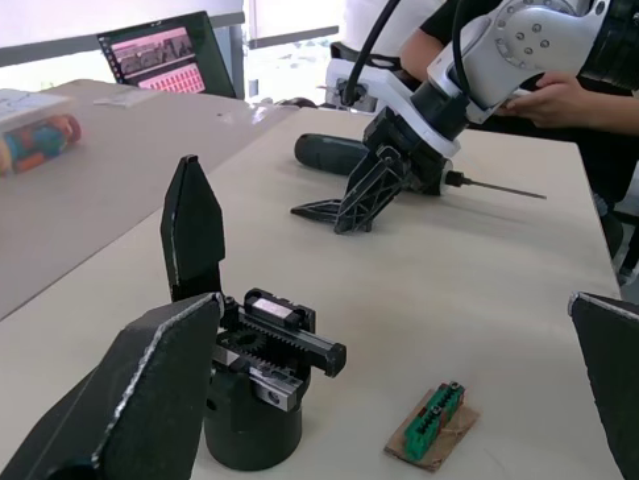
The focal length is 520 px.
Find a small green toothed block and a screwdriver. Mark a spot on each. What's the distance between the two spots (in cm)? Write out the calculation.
Small green toothed block: at (449, 397), depth ≈ 27.2 cm
Screwdriver: at (455, 180), depth ≈ 52.1 cm
Gap across the image ≈ 16.9 cm
Depth gap = 52.1 - 27.2 = 24.9 cm
Total distance = sqrt(gap across the image^2 + depth gap^2) = sqrt(16.9^2 + 24.9^2) = 30.1 cm
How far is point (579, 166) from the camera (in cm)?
61.7
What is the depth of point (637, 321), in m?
0.080
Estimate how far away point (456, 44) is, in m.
0.392
